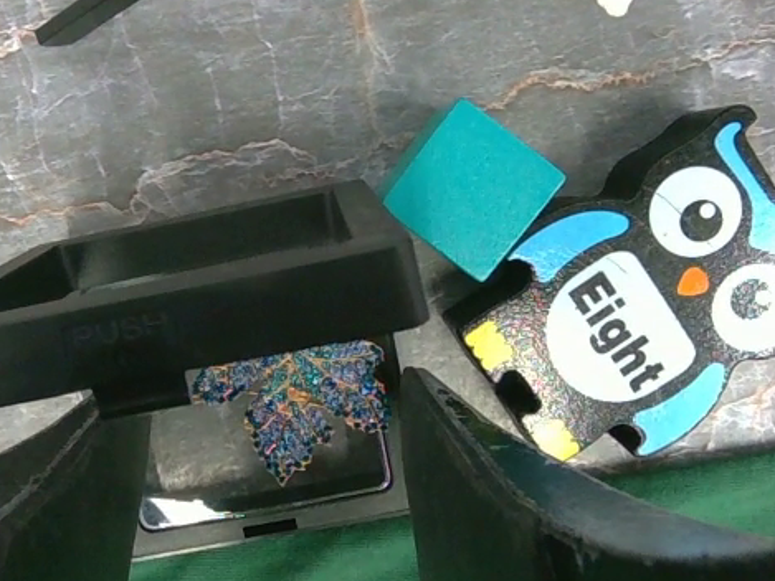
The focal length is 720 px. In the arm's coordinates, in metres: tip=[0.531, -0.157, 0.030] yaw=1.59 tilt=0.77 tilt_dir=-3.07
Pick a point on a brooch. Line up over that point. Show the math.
Brooch: at (299, 403)
Going straight down, the gripper lands at: (275, 382)
Gap right in the image ≈ 0.005 m
Gap up in the image ≈ -0.005 m
Image right, in the arm's axes = (cos(yaw), sin(yaw)) = (cos(1.59), sin(1.59)) = (-0.019, 1.000)
Image up, in the arm's axes = (-sin(yaw), cos(yaw)) = (-1.000, -0.019)
Move = gap right × image right + gap up × image up = 0.005 × (-0.019, 1.000) + (-0.005) × (-1.000, -0.019) = (0.005, 0.005) m
New position = tip + move = (0.531, -0.157) + (0.005, 0.005) = (0.536, -0.152) m
Distance to move = √(0.005² + 0.005²) = 0.007 m
Lined up before the move (within 0.02 m)? 0.007 < 0.02, so yes
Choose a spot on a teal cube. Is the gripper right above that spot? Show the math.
Teal cube: at (473, 188)
Going straight down, the gripper lands at: (275, 382)
Gap right in the image ≈ 0.038 m
Gap up in the image ≈ 0.039 m
Image right, in the arm's axes = (cos(yaw), sin(yaw)) = (cos(1.59), sin(1.59)) = (-0.019, 1.000)
Image up, in the arm's axes = (-sin(yaw), cos(yaw)) = (-1.000, -0.019)
Move = gap right × image right + gap up × image up = 0.038 × (-0.019, 1.000) + 0.039 × (-1.000, -0.019) = (-0.040, 0.037) m
New position = tip + move = (0.531, -0.157) + (-0.040, 0.037) = (0.491, -0.120) m
Distance to move = √((-0.040)² + 0.037²) = 0.054 m
Lined up (within 0.02 m)? 0.054 ≥ 0.02, so no
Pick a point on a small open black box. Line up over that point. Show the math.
Small open black box: at (134, 304)
Going straight down, the gripper lands at: (275, 382)
Gap right in the image ≈ -0.013 m
Gap up in the image ≈ 0.025 m
Image right, in the arm's axes = (cos(yaw), sin(yaw)) = (cos(1.59), sin(1.59)) = (-0.019, 1.000)
Image up, in the arm's axes = (-sin(yaw), cos(yaw)) = (-1.000, -0.019)
Move = gap right × image right + gap up × image up = -0.013 × (-0.019, 1.000) + 0.025 × (-1.000, -0.019) = (-0.025, -0.013) m
New position = tip + move = (0.531, -0.157) + (-0.025, -0.013) = (0.506, -0.170) m
Distance to move = √((-0.025)² + (-0.013)²) = 0.028 m
Lined up before the move (within 0.02 m)? 0.028 ≥ 0.02, so no
